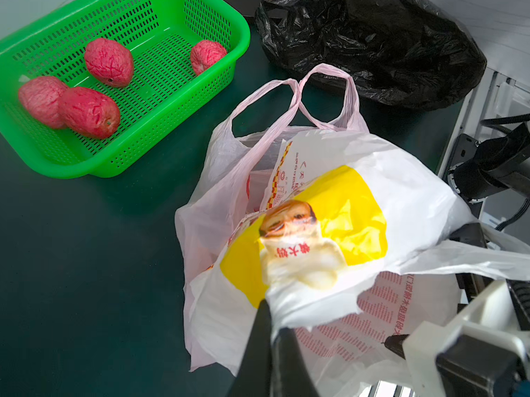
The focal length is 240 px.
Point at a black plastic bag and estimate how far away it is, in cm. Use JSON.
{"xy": [365, 26], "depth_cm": 42.7}
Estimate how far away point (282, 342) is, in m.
0.07
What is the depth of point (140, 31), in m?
0.46
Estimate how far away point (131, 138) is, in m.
0.32
